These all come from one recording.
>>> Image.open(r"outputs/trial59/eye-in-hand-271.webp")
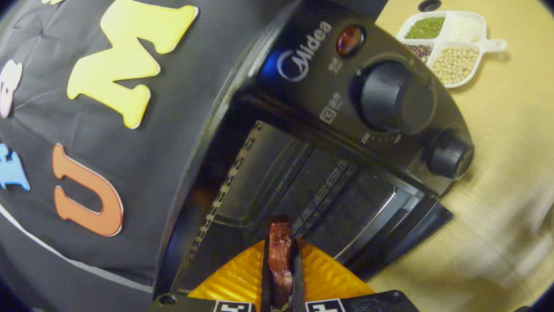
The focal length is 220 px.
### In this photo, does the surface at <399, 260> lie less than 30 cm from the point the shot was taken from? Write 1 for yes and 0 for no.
1

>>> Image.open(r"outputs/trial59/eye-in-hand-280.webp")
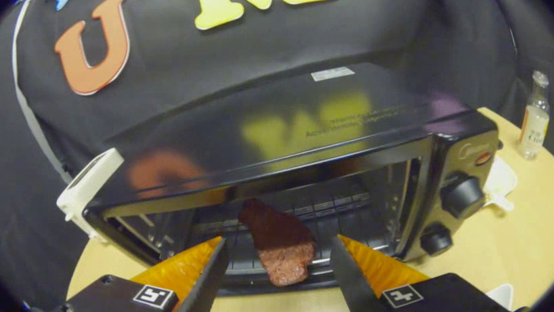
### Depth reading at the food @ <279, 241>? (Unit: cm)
Its depth is about 20.9 cm.

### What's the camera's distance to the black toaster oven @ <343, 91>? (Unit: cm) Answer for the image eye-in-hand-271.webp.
Depth: 8.0 cm.

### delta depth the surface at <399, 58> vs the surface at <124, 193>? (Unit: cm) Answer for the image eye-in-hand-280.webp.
Estimated 31.9 cm.

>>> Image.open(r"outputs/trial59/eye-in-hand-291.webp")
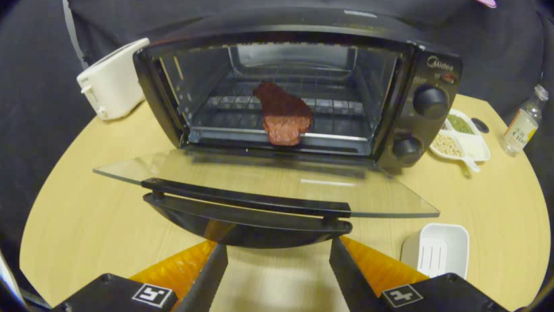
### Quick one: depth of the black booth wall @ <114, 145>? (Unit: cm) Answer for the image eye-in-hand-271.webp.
Around 47.4 cm.

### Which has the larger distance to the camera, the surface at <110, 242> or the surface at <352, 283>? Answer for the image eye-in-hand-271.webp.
The surface at <110, 242>, it's more distant.

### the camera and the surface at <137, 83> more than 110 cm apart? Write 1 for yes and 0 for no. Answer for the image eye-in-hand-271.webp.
0

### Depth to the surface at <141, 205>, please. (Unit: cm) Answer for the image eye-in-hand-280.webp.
Estimated at 12.2 cm.

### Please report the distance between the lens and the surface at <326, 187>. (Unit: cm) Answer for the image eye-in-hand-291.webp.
Approximately 27.7 cm.

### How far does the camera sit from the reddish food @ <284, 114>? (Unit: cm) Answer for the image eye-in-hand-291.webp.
The depth is 27.8 cm.

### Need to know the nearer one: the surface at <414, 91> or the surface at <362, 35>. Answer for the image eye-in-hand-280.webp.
The surface at <414, 91> sits closer.

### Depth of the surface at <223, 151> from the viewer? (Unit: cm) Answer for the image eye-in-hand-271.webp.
8.6 cm, roughly.

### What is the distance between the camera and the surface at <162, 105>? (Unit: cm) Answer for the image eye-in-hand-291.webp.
Roughly 25.3 cm.

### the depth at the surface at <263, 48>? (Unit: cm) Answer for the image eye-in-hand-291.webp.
Maybe 40.0 cm.

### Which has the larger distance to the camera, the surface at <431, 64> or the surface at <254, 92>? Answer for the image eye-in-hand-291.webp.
Farther: the surface at <254, 92>

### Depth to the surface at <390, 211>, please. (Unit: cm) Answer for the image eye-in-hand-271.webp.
Around 16.1 cm.

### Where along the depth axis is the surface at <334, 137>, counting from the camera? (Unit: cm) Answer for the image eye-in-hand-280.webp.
It's roughly 11.5 cm from the lens.

